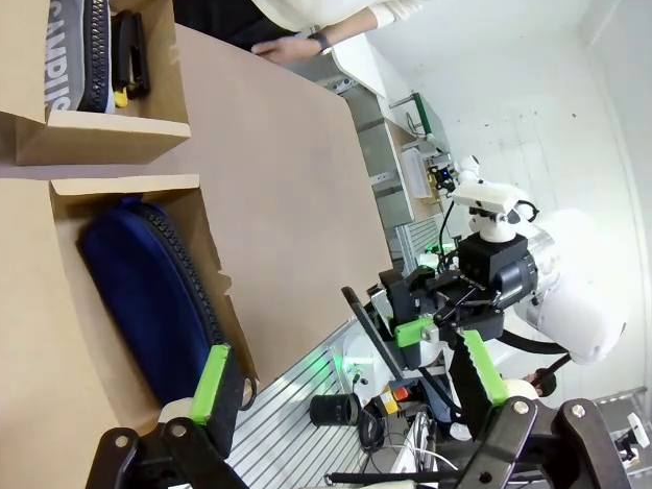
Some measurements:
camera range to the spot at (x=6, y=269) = 19.0 centimeters
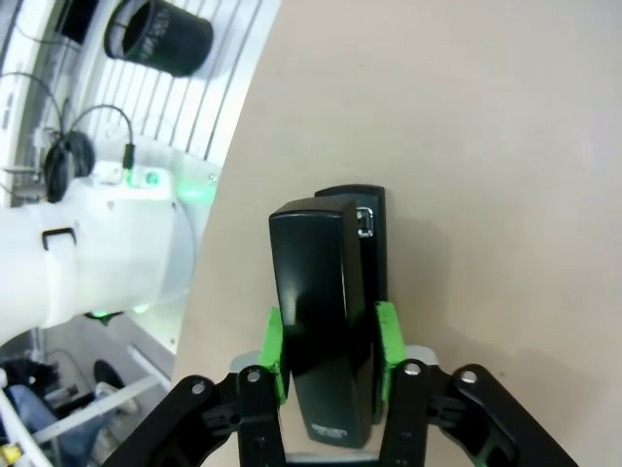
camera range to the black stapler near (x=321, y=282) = 11.4 centimeters
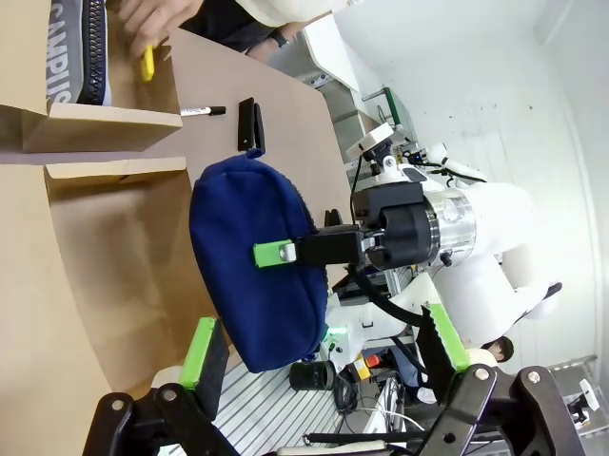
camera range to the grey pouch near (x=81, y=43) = 26.6 centimeters
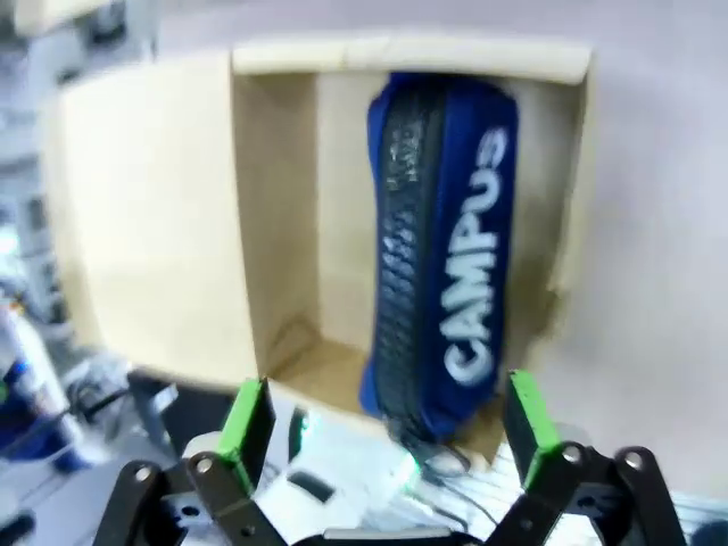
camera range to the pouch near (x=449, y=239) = 19.3 centimeters
